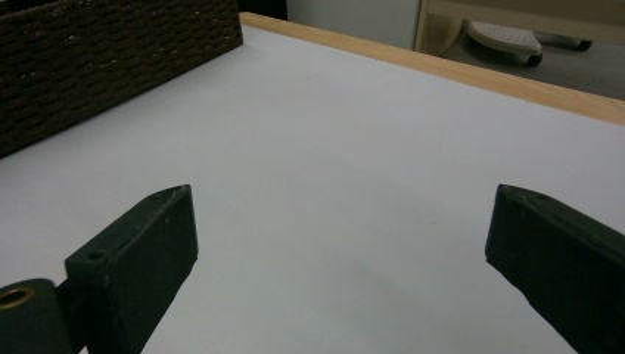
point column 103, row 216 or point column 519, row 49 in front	point column 103, row 216
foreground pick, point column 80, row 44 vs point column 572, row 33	point column 80, row 44
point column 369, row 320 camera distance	20.5 centimetres
